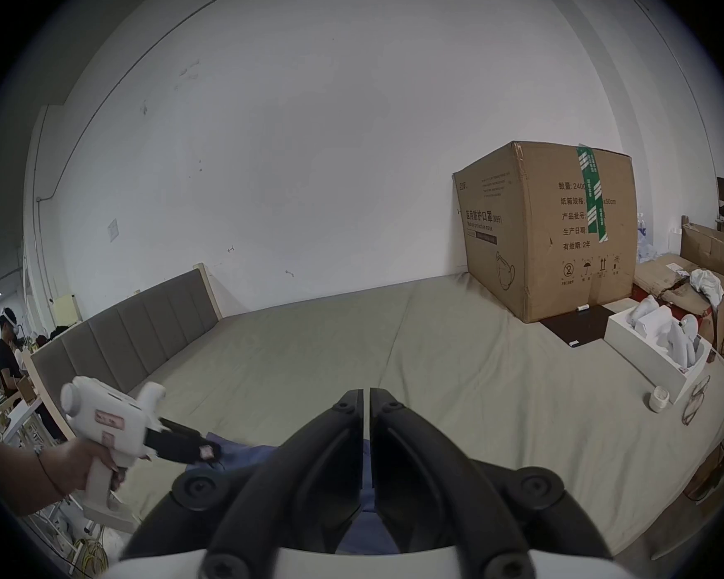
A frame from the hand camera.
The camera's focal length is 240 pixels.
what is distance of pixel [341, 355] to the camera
64.5 centimeters.
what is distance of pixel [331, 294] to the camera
125.0 centimeters.
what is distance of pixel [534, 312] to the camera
55.0 centimeters.
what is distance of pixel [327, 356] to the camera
65.2 centimeters.
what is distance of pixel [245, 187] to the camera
111.1 centimeters.
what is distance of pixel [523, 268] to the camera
54.3 centimeters.
